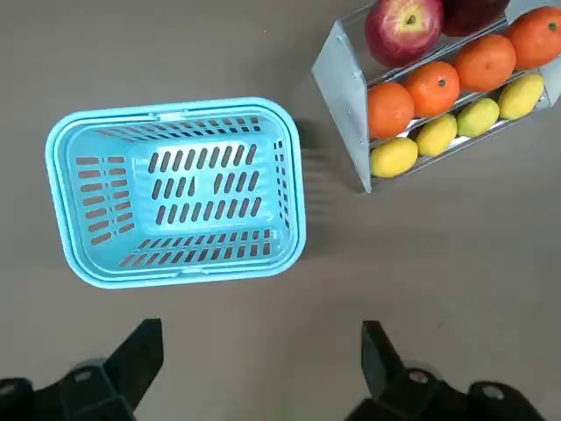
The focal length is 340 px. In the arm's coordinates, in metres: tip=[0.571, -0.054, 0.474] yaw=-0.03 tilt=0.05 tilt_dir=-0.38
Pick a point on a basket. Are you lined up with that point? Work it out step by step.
Basket: at (175, 110)
Where the gripper would land: (270, 206)
Gap right in the picture ≈ -0.116 m
Gap up in the picture ≈ 0.143 m
Picture right, in the arm's axes = (cos(yaw), sin(yaw)) = (cos(-0.03), sin(-0.03)) = (1.000, -0.030)
Picture up, in the arm's axes = (-sin(yaw), cos(yaw)) = (0.030, 1.000)
Move = gap right * picture right + gap up * picture up = -0.116 * (1.000, -0.030) + 0.143 * (0.030, 1.000) = (-0.112, 0.146) m
Goal = tip + move = (0.571, -0.054) + (-0.112, 0.146) = (0.459, 0.092) m
Distance to move = sqrt((-0.112)^2 + 0.146^2) = 0.184 m
Lined up (within 0.02 m)? 0.184 >= 0.02, so no
